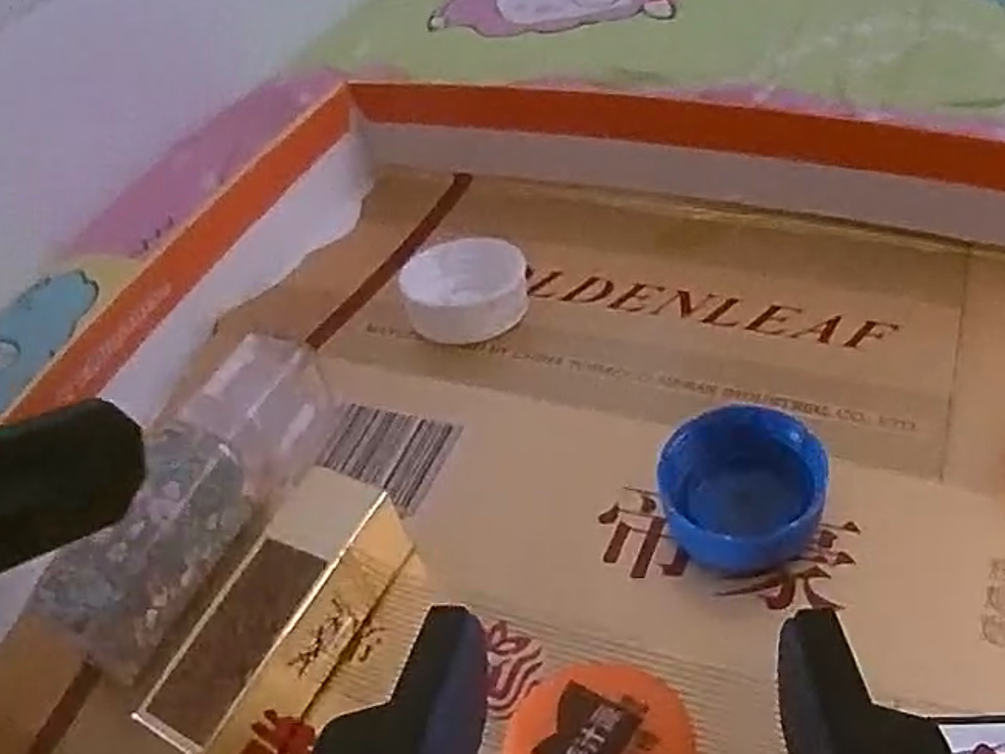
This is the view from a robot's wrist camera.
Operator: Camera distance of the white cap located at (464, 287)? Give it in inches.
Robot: That's 8.8in.
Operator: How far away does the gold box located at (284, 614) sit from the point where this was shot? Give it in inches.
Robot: Its depth is about 6.0in.
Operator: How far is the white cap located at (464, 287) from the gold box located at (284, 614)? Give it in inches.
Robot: 3.8in or so.
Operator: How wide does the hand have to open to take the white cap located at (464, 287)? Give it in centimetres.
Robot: About 3.1cm, judging by the image.
